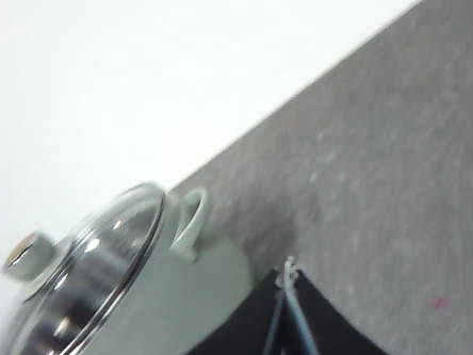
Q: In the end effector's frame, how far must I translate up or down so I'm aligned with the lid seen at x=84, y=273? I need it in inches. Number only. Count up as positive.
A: -7.2
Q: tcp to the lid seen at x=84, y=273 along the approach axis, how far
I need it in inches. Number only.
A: 11.9
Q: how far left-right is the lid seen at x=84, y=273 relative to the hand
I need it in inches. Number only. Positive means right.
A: -8.0
